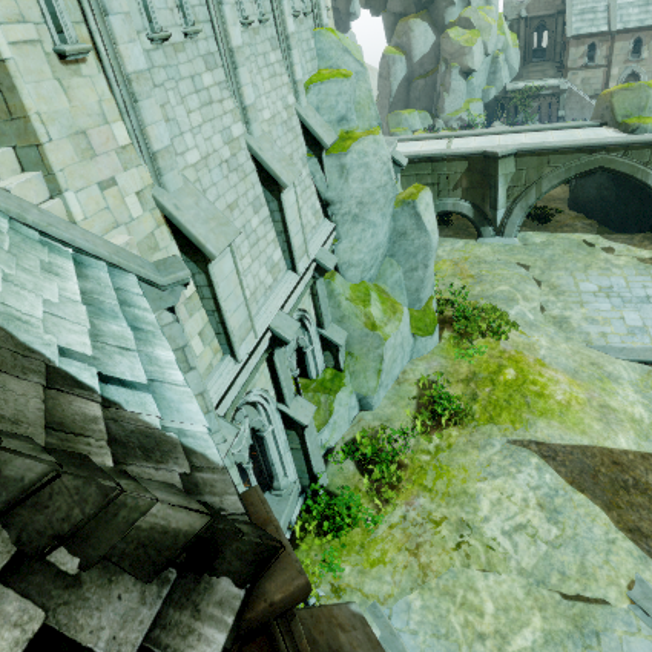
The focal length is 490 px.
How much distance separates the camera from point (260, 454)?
13.2 m

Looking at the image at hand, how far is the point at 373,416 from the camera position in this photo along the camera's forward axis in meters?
15.5

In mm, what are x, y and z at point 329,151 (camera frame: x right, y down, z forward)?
(106, -4962, 13585)

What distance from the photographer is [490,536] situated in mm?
12347

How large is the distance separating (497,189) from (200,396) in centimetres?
2105

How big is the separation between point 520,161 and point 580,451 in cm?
1530

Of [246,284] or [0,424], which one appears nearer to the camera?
[0,424]

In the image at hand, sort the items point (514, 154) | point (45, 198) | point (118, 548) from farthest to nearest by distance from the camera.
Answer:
point (514, 154) → point (45, 198) → point (118, 548)

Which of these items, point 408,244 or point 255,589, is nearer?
point 255,589

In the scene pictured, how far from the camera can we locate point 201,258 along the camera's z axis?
8.24 metres

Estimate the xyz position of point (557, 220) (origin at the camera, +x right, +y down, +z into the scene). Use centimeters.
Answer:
(1300, -599, 2669)

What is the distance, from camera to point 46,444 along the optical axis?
264cm

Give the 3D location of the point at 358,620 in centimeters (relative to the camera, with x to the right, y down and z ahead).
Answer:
(28, 245, 425)

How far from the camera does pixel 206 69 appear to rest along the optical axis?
9106 millimetres

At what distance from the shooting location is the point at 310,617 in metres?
4.04

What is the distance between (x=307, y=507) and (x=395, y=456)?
2.74 m

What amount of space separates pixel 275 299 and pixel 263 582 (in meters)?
8.62

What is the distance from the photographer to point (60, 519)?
7.54 feet

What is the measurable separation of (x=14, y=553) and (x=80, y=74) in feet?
20.9

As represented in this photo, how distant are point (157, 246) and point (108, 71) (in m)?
2.53

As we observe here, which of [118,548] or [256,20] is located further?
[256,20]

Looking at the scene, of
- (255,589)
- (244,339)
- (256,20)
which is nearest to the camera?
(255,589)

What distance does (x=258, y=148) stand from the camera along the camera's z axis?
34.4 feet
